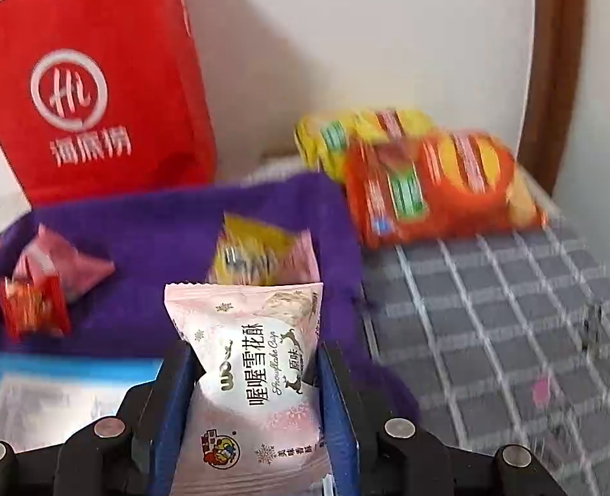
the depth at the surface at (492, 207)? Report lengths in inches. roughly 13.2 in
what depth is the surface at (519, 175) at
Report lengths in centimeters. roughly 34.4 cm
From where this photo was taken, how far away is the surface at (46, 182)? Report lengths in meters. roughly 0.376 m
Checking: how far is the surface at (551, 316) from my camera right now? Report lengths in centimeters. roughly 27.9 cm
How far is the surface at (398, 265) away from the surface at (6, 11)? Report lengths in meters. roughly 0.426 m
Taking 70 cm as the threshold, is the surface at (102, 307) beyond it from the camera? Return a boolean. false
